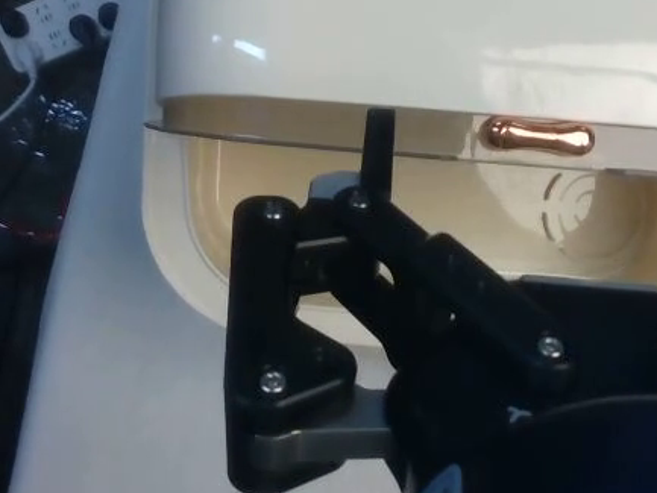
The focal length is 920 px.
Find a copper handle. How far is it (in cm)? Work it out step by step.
Pixel: (533, 137)
Opposite edges: (478, 132), (595, 140)
Span in pixels = √((595 − 478)² + (140 − 132)²) = 117 px
True span ≈ 4.7 cm
Distance = focal length × true span / span in pixels = 920 × 4.7 / 117 = 37.0 cm
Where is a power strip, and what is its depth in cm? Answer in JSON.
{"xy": [56, 9], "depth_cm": 131.5}
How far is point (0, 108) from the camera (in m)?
1.347
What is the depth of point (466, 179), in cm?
62.5
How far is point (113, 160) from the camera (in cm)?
61.0
